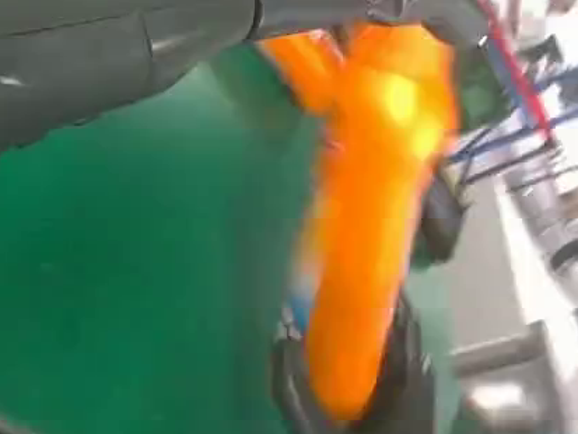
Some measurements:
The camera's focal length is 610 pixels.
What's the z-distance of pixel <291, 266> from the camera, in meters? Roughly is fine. roughly 0.61m
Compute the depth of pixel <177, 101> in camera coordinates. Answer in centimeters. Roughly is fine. roughly 52cm
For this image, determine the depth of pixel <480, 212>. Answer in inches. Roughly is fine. roughly 70in
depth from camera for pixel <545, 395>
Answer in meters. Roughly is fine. roughly 1.45m
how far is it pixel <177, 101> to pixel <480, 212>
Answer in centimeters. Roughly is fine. roughly 142cm
